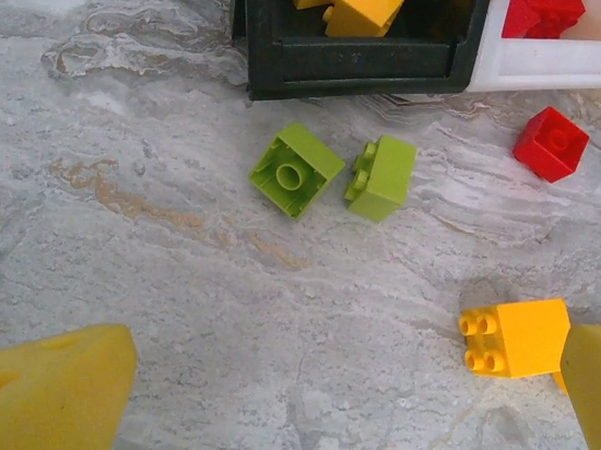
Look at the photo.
Compared with the white bin near [555, 57], the jaws are further to the left in the image.
The sideways direction that takes the gripper away from the loose yellow-orange brick near [517, 336] is left.
In the frame, the black bin near [358, 57] relative to the loose yellow-orange brick near [517, 336] is on the left.
best vertical move in the frame to get closer to the white bin near [555, 57]: up
Considering only the image's vertical axis, the way the loose yellow-orange brick near [517, 336] lies from the white bin near [555, 57] is down.
